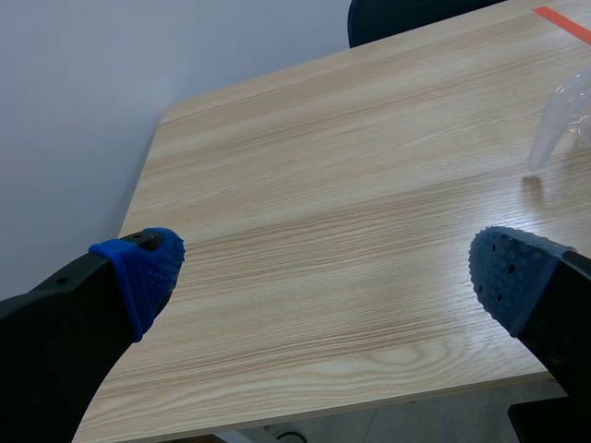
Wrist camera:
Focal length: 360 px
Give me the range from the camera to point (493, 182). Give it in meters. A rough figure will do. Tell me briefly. The distance between the lens and point (493, 182) is 0.37 m.
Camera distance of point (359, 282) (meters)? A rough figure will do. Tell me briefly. The depth of point (359, 282) is 0.33 m.
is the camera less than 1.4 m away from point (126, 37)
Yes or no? Yes
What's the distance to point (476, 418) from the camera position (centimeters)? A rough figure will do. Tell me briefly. In this image, the depth of point (476, 418) is roughly 92 cm.
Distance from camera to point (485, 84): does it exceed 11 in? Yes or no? Yes
